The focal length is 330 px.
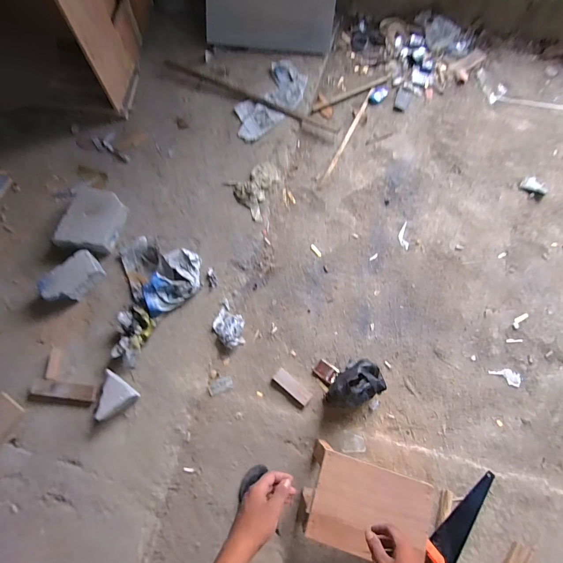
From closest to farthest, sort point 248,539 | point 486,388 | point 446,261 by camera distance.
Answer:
1. point 248,539
2. point 486,388
3. point 446,261

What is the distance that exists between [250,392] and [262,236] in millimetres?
615

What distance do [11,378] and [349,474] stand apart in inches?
45.02

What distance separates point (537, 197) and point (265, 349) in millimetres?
1364

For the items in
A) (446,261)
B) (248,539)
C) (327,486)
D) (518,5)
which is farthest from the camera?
(518,5)

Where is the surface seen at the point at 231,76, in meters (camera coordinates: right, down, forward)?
(-0.240, -0.983, 1.563)

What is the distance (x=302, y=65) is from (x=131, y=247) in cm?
119.7

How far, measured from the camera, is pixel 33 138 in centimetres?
161.3

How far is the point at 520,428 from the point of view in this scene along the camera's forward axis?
1.19 meters

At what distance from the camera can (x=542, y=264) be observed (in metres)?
1.35

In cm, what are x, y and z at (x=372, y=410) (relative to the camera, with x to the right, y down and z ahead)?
(33.2, 47.3, 119.8)

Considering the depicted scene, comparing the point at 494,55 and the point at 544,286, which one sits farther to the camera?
the point at 494,55

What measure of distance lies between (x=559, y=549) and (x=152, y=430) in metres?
1.40

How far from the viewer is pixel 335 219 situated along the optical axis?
1405 mm

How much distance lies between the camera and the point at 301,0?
1.54 metres

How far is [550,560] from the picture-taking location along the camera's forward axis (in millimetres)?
1048

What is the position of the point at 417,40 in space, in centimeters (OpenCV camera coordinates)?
(68.6, -121.6, 164.8)

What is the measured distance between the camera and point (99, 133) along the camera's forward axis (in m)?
1.45

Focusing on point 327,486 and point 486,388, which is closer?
point 327,486

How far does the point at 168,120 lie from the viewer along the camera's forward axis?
1.49 m

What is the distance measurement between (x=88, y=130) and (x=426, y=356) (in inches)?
67.44

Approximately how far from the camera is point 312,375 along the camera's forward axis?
3.974ft

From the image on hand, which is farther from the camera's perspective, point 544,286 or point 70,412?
point 544,286
